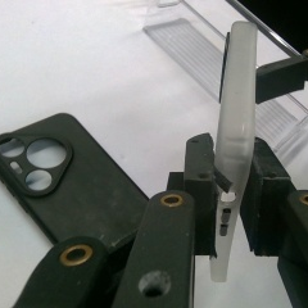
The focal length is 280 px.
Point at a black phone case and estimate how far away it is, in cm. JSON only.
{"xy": [61, 186], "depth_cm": 21.4}
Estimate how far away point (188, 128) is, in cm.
31.3
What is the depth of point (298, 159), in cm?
35.5
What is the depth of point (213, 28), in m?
0.452
